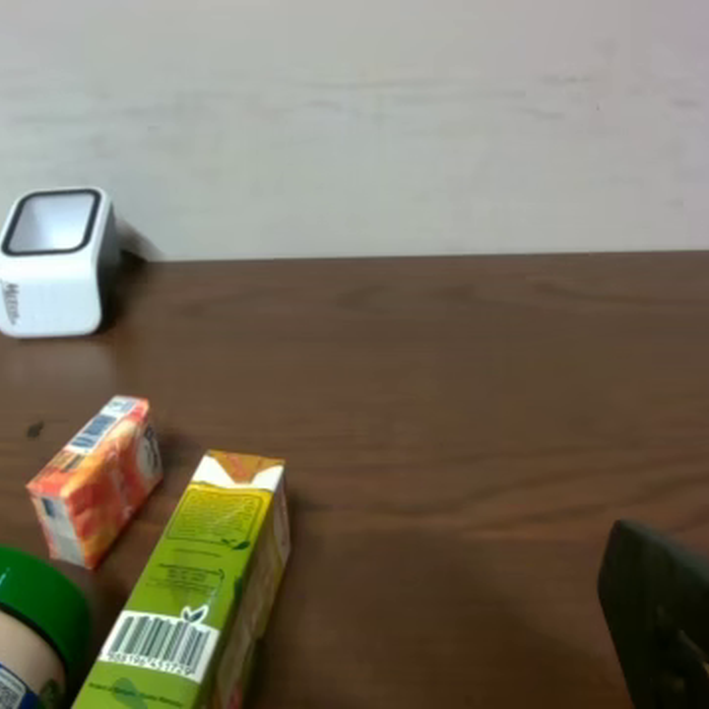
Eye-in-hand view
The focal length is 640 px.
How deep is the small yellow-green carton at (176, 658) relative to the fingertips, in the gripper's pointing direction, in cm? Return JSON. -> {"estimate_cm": 7.1}
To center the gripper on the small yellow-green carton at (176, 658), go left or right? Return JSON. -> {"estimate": "left"}
